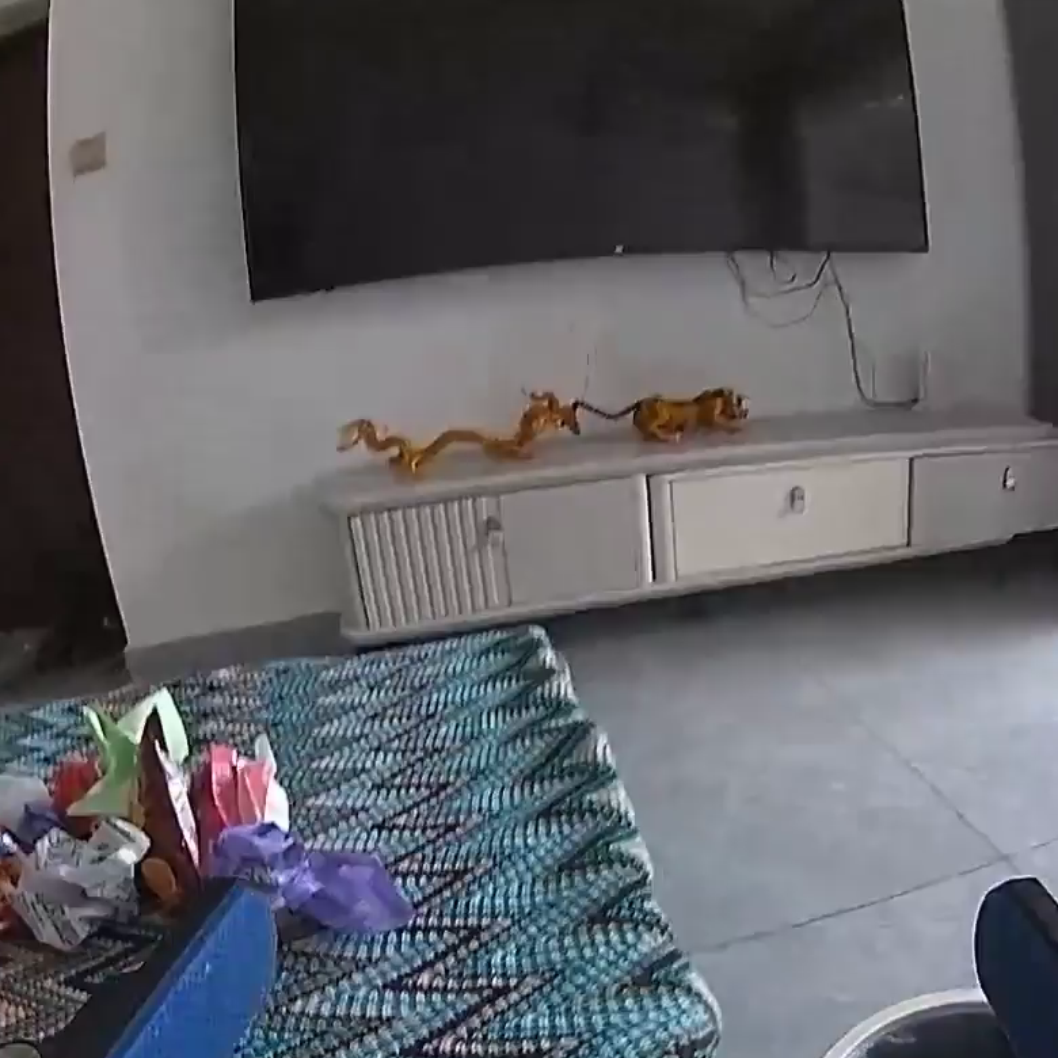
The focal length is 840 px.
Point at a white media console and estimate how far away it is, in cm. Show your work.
Position in the image: (606, 514)
Edges: (702, 434), (724, 585)
Span in the image = sqrt((724 - 702)^2 + (585 - 434)^2) = 153 px
True span ≈ 31.7 cm
Depth = focal length * true span / span in the image = 840 * 31.7 / 153 = 174.0 cm
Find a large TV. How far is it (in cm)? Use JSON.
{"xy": [478, 86], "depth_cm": 143.6}
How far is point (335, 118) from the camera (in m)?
1.388
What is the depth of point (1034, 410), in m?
2.087
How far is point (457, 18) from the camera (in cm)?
136.1
